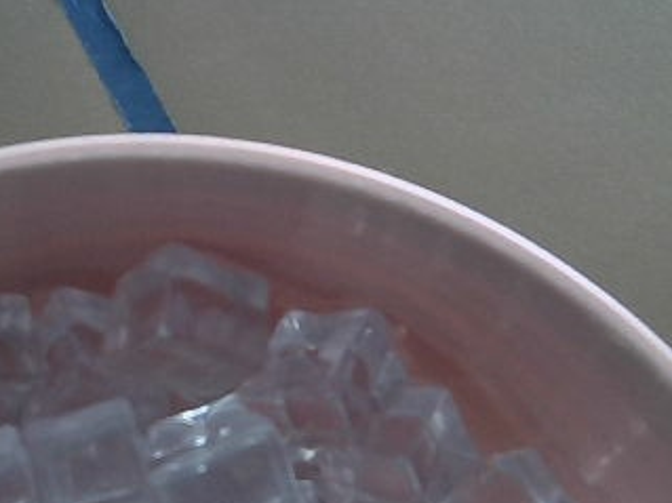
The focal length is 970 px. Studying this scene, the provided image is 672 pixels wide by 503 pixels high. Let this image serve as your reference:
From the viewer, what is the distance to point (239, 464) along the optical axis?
0.514 ft

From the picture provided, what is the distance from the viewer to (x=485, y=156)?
235 mm

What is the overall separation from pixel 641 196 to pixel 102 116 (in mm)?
128

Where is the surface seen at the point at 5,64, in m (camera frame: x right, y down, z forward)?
(-0.080, -0.046, 0.230)

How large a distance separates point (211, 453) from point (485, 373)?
2.09 inches

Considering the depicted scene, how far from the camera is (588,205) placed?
0.775ft

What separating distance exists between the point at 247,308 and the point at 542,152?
9.2cm

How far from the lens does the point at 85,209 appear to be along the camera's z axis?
0.148 meters

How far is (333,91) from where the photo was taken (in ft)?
0.768

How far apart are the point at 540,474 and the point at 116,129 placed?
0.124m

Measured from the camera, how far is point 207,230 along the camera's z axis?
0.533ft

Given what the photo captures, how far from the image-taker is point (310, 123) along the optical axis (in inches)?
9.18

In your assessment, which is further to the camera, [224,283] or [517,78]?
[517,78]

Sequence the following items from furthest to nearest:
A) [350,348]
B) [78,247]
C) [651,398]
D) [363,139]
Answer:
[363,139] → [350,348] → [78,247] → [651,398]

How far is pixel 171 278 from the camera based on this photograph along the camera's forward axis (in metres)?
0.175

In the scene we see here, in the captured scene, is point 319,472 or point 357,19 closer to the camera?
point 319,472

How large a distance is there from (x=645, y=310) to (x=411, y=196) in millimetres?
122

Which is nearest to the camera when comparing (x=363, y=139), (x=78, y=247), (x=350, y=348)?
(x=78, y=247)

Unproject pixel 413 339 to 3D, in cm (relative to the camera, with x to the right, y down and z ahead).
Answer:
(1.5, 1.7, 18.7)

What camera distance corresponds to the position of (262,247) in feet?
0.554

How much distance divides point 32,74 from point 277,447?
12.2 cm

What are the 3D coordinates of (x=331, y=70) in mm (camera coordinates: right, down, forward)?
(-1, -43, 234)

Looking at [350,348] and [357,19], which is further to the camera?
[357,19]
